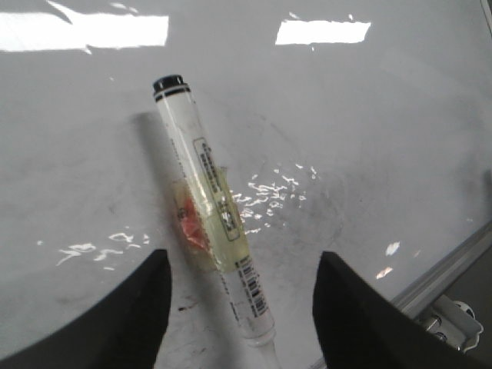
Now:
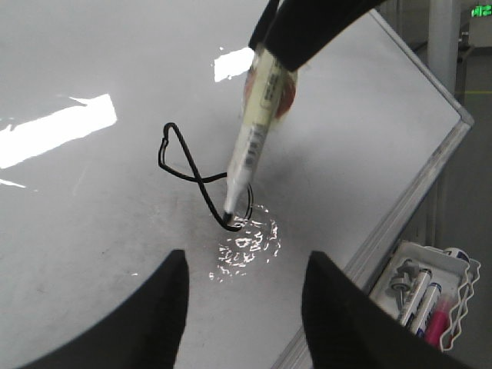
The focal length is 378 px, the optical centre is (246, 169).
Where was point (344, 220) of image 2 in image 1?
[409, 248]
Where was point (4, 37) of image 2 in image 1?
out of view
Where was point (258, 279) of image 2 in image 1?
hidden
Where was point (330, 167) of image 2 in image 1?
[412, 186]
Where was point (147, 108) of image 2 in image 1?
[267, 52]
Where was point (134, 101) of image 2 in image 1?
[257, 39]
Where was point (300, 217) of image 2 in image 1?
[374, 230]
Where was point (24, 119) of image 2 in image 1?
[150, 14]
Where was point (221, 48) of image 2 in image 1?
[352, 16]
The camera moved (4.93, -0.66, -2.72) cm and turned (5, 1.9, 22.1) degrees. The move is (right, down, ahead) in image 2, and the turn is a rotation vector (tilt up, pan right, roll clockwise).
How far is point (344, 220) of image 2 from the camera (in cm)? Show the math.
In image 1: (409, 248)
Lens distortion: small
Without the rotation = (409, 248) rotated by (-5, -1.9, -22.1) degrees = (421, 215)
Parallax in x = 421 - 344 = 77 px
Pixels from centre = 421 - 246 = 175 px
Depth = (focal length · move right - pixels from centre · move ahead) / parallax = (378 · 4.93 - 175 · (-2.72)) / 77 = (1863.54 - (-476)) / 77 = 2339.54 / 77 = 30.4 cm
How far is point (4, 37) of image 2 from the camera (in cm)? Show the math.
In image 1: out of view, so can't triangulate
Depth ≈ 23.0 cm
